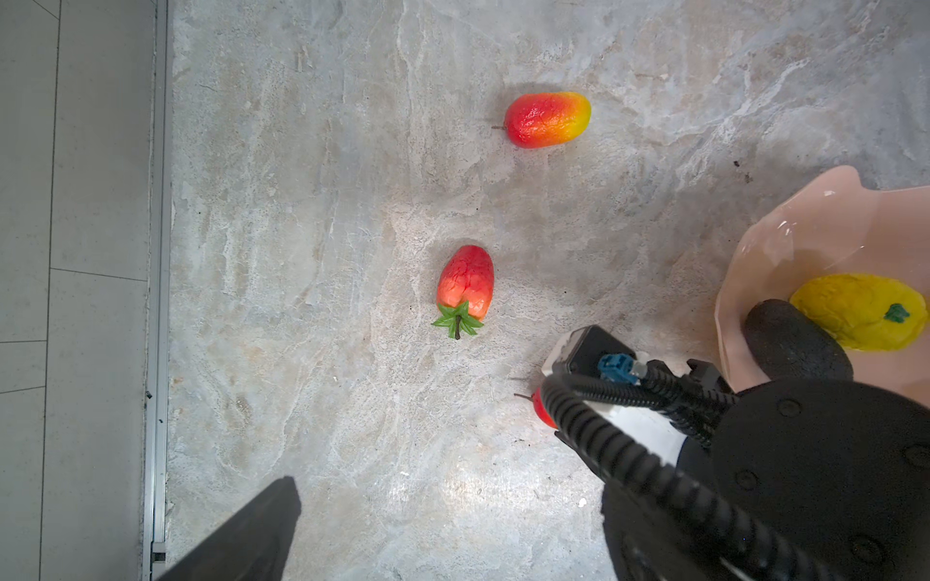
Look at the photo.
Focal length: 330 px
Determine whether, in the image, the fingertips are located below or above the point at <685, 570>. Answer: Above
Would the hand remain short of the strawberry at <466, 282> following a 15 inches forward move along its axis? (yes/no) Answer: No
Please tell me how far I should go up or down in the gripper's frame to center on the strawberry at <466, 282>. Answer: Down 1.1 inches
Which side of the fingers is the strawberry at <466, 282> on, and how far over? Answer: Right 0.6 inches
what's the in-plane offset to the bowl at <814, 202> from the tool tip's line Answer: Right 13.6 inches, then up 1.2 inches
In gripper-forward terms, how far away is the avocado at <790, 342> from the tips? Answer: 7.0 inches
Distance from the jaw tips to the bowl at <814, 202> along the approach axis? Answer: 9.8 inches
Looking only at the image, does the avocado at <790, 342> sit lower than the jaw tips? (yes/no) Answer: No
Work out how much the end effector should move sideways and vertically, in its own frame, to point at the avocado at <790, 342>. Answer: Right 11.9 inches, then down 2.8 inches
